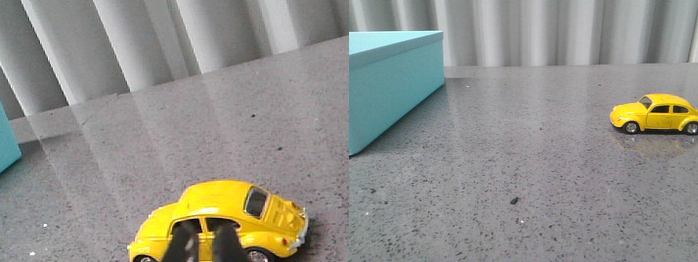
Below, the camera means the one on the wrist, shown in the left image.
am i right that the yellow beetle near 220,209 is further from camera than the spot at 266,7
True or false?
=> false
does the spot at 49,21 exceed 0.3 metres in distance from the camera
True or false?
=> true
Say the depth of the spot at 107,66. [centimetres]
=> Somewhere near 77.5 centimetres.
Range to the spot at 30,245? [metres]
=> Close to 0.387 metres.
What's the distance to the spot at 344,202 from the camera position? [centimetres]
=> 28.6 centimetres from the camera.
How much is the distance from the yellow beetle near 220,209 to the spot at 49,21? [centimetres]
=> Approximately 56.9 centimetres.
